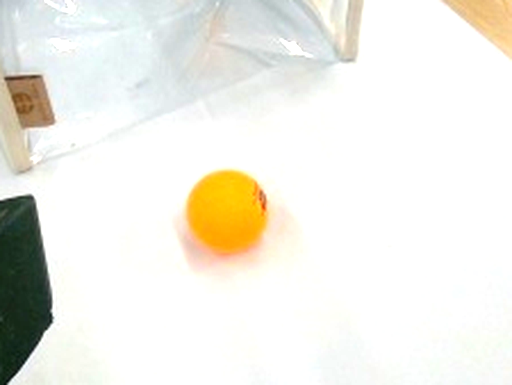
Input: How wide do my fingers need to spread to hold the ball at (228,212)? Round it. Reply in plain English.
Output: Best guess: 4 centimetres.
